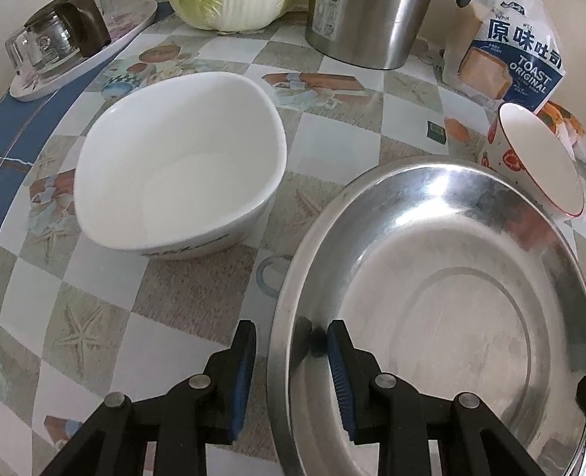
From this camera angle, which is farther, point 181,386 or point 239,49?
point 239,49

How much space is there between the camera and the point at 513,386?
126 millimetres

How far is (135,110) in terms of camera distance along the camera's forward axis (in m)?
0.141

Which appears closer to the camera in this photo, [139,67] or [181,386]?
[181,386]

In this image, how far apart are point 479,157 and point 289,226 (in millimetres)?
179

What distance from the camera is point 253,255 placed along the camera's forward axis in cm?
17.0

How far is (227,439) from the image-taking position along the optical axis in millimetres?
60

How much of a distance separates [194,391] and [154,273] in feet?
0.365

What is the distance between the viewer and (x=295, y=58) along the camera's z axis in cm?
25.4

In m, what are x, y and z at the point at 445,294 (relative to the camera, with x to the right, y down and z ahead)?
(0.090, 0.032, 0.146)

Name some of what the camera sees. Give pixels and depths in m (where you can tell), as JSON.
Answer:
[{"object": "toast bag", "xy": [516, 54]}, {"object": "white squarish bowl", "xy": [180, 169], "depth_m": 0.186}, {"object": "strawberry-print bowl", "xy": [535, 160]}, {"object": "large steel basin", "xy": [451, 308], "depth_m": 0.143}]

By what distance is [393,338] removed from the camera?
5.31 inches

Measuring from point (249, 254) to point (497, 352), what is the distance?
0.562 ft

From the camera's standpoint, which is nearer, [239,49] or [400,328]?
[400,328]

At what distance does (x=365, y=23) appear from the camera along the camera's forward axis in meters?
0.215

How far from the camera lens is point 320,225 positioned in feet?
0.387

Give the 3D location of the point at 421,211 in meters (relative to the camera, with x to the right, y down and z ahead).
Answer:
(0.077, -0.016, 0.157)

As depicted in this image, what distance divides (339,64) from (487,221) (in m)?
0.214
